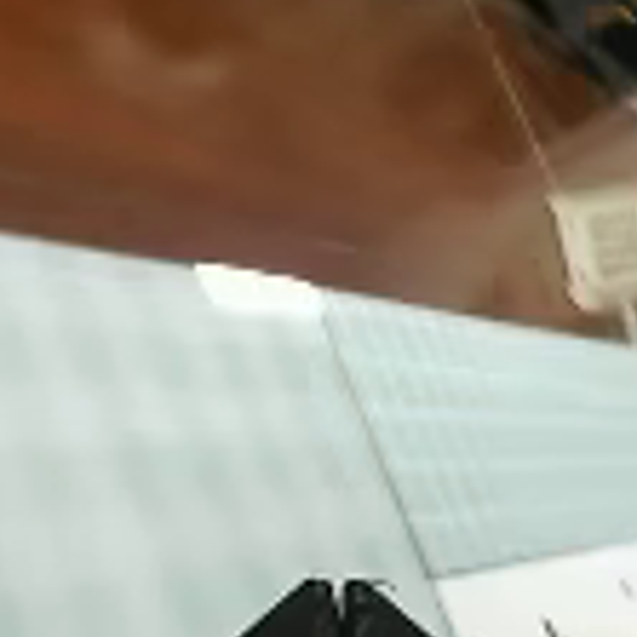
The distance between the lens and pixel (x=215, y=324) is 98.1 centimeters.
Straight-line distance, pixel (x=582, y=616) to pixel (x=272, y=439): 47.0 centimeters.
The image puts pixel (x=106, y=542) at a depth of 76.9 centimeters.
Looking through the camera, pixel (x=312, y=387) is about 105.7 centimeters away.
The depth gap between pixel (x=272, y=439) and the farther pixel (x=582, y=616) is 31.8 centimeters.
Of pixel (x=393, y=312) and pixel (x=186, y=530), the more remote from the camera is pixel (x=393, y=312).
